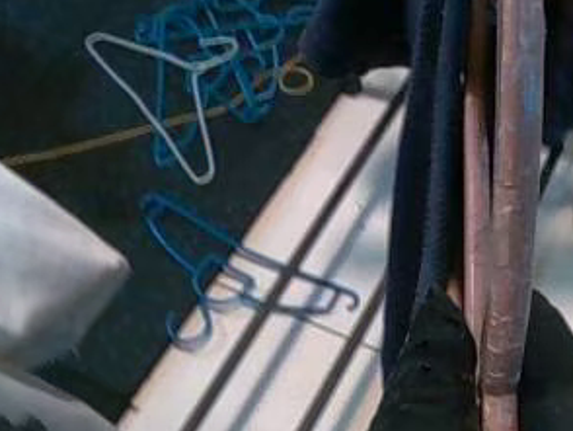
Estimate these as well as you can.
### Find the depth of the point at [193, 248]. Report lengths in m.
About 1.022 m

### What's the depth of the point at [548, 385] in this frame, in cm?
About 7.2 cm

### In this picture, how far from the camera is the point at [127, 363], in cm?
About 94.1 cm

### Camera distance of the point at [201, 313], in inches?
About 38.3 in

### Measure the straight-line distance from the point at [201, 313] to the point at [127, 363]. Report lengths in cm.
About 10.3 cm

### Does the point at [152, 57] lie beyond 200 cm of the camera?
No

